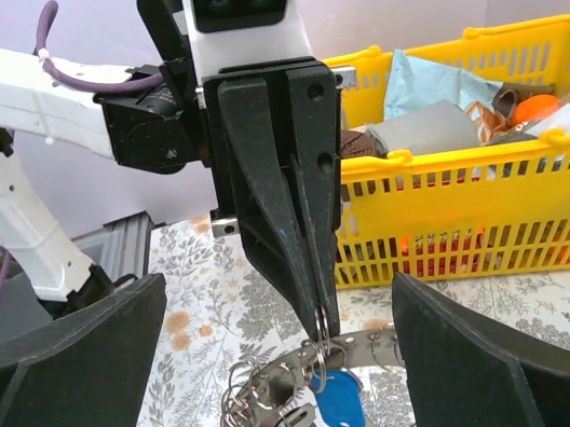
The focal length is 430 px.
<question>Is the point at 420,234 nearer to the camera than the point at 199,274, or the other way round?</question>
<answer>the point at 420,234</answer>
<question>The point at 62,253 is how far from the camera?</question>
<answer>53.4 cm</answer>
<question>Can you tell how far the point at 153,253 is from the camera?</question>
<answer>79.1 cm</answer>
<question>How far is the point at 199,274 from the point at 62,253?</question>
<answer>24.0 cm</answer>
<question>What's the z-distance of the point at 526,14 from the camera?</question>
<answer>70.9 cm</answer>
